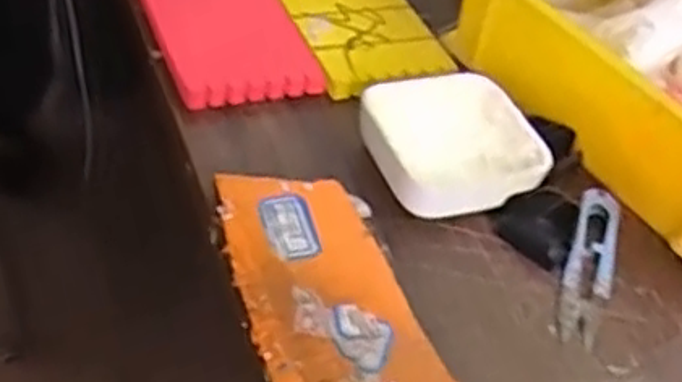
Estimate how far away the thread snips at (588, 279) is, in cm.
45.9
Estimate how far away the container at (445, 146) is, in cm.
49.8
